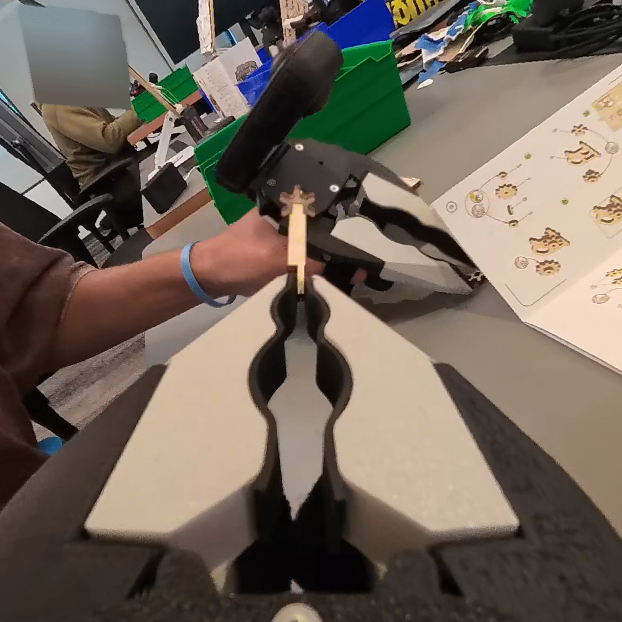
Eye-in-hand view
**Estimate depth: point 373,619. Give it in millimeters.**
49 millimeters

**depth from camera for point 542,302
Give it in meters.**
0.263 meters

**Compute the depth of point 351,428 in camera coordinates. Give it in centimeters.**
8.0 centimeters

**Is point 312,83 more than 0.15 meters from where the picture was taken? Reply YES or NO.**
YES

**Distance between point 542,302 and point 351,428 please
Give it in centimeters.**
22.5 centimeters

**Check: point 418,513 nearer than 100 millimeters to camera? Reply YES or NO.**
YES

